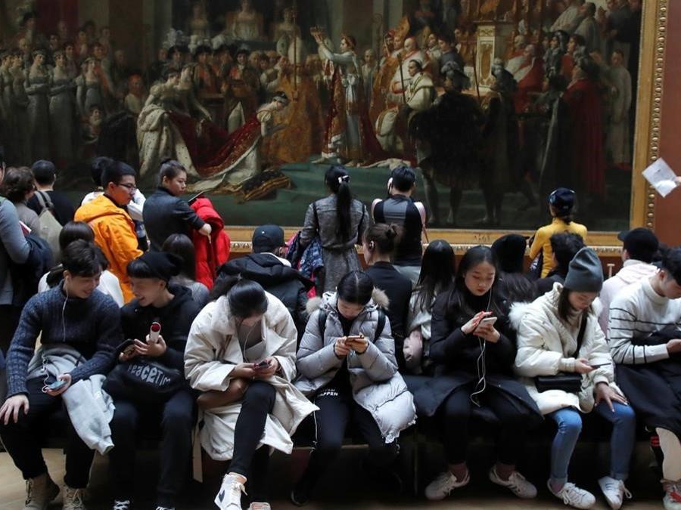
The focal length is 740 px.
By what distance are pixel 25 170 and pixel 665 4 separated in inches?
340

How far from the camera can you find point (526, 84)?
10339mm

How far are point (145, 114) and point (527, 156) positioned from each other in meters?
5.35

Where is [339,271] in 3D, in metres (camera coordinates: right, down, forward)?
(-0.01, 0.14, 6.05)

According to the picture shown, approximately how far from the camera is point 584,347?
436 cm

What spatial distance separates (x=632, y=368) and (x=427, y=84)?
658 cm

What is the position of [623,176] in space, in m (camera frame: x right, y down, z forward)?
(3.93, -1.10, 10.47)

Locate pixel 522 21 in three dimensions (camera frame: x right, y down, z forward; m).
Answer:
(2.49, -3.20, 10.23)

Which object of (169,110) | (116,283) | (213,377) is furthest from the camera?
(169,110)

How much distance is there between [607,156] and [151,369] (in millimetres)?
8281

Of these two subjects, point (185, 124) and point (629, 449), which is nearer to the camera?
point (629, 449)

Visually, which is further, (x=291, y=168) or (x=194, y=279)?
(x=291, y=168)

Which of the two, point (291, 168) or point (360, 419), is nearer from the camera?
point (360, 419)

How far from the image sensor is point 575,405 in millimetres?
4248

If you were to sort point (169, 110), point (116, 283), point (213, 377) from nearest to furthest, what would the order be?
point (213, 377), point (116, 283), point (169, 110)

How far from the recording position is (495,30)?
403 inches

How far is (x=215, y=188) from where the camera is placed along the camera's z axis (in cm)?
1024

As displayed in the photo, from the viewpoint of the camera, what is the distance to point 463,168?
34.2 feet

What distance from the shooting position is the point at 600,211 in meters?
10.5

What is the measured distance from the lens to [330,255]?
20.0 feet

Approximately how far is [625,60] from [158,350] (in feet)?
28.2

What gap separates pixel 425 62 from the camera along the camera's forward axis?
33.7 feet

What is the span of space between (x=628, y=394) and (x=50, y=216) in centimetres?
420
